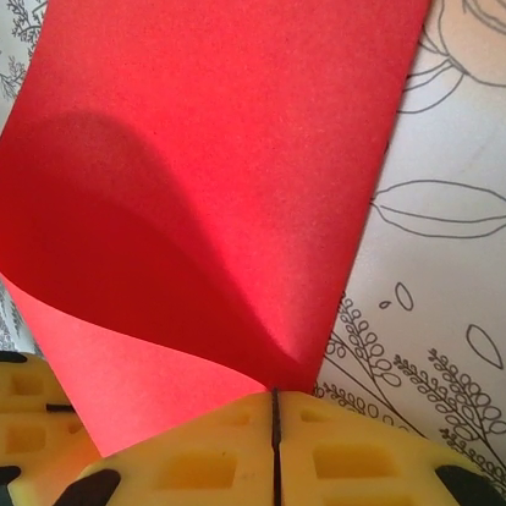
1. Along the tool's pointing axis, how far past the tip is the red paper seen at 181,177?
Roughly 2 centimetres.
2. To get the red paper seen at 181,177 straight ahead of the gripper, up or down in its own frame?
Up.
